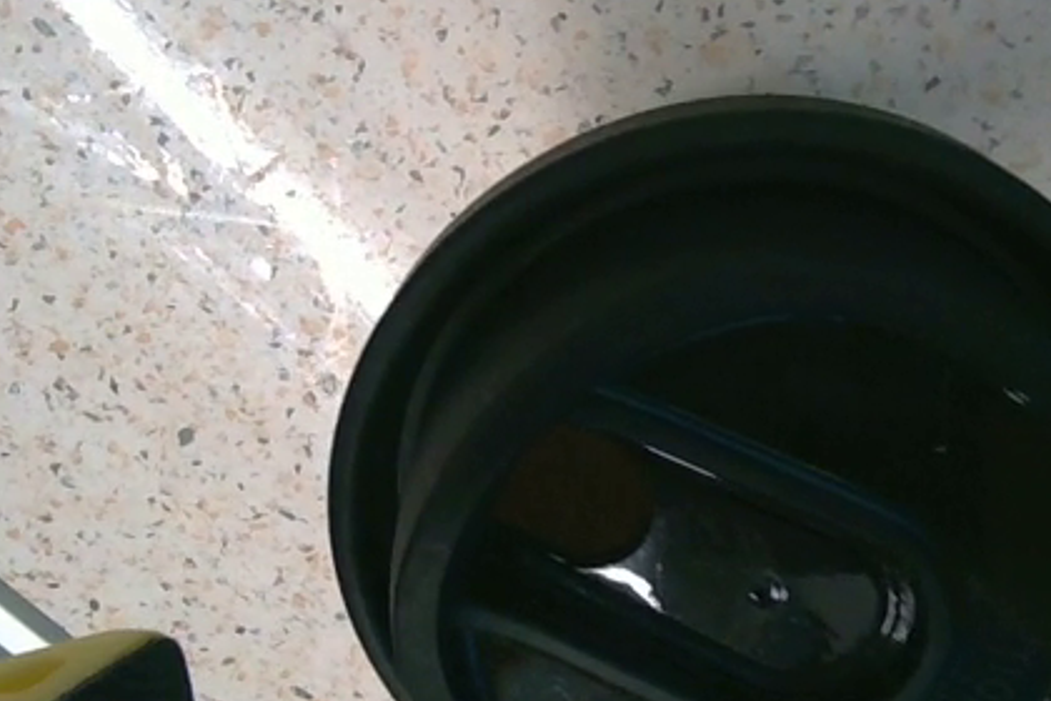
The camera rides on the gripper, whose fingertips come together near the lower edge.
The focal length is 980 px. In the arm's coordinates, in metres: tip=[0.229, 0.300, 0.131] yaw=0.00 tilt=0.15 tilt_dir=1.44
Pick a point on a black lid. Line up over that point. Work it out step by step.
Black lid: pixel (746, 479)
Where the gripper would land: (663, 677)
Error right in the picture ≈ 0.007 m
Error up in the picture ≈ 0.021 m
Picture right, in the arm's axes = (cos(yaw), sin(yaw)) = (cos(0.00), sin(0.00)) = (1.000, 0.000)
Picture up, in the arm's axes = (-sin(yaw), cos(yaw)) = (0.000, 1.000)
Move = error right * picture right + error up * picture up = 0.007 * (1.000, 0.000) + 0.021 * (0.000, 1.000) = (0.007, 0.021) m
New position = tip + move = (0.229, 0.300) + (0.007, 0.021) = (0.236, 0.321) m
Length of the move = sqrt(0.007^2 + 0.021^2) = 0.022 m
Lined up already (within 0.02 m)? 0.022 >= 0.02, so no
